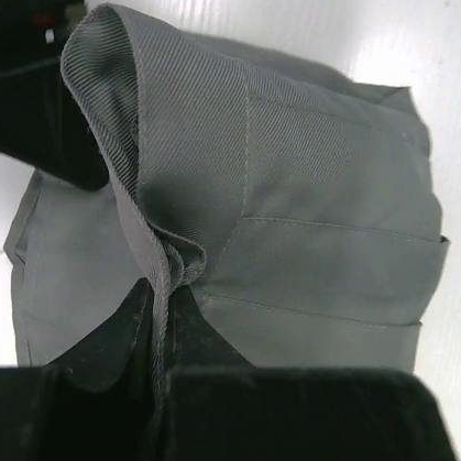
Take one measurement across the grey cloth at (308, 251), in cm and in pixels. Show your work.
Physical span ≈ 19.4 cm
Endpoints: (103, 192), (435, 288)
Span in the image = sqrt((435 - 103)^2 + (288 - 192)^2) = 346 px
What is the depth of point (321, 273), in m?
0.226
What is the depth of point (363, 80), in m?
0.232
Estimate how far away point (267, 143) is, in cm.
20.0
